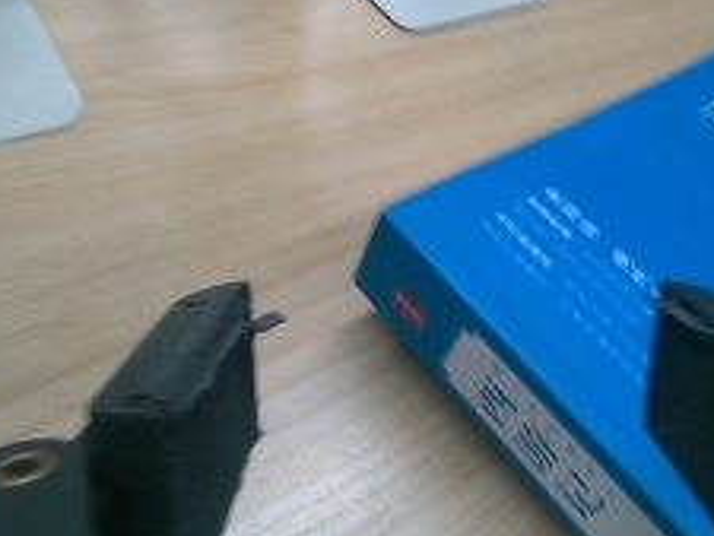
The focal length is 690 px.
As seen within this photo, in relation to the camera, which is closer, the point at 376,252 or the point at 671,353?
the point at 671,353

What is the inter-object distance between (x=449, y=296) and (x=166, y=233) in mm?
93

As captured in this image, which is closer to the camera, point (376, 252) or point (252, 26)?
point (376, 252)

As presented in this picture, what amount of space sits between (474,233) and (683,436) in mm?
90

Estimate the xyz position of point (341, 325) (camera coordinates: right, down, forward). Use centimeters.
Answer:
(-0.4, 1.7, 19.8)

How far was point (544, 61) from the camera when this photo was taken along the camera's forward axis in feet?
0.972

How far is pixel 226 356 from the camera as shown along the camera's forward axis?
8.3cm

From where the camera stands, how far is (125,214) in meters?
0.209

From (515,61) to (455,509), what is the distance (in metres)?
0.196

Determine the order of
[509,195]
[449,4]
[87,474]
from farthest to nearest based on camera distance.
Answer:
[449,4] > [509,195] > [87,474]

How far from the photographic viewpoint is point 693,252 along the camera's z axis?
0.582ft

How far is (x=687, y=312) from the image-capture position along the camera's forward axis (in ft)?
0.273

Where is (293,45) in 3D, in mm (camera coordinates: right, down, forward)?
(-24, -86, 272)

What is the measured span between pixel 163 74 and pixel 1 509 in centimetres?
21.1

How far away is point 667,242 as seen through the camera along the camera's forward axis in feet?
0.584

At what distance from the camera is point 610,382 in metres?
0.148

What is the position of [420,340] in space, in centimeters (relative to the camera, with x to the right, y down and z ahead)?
(1.6, 1.8, 17.2)

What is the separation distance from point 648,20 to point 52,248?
29.1 centimetres

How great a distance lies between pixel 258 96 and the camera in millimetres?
251

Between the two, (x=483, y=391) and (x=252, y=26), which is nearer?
(x=483, y=391)

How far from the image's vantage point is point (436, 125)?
0.259m

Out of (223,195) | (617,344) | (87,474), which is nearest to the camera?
(87,474)
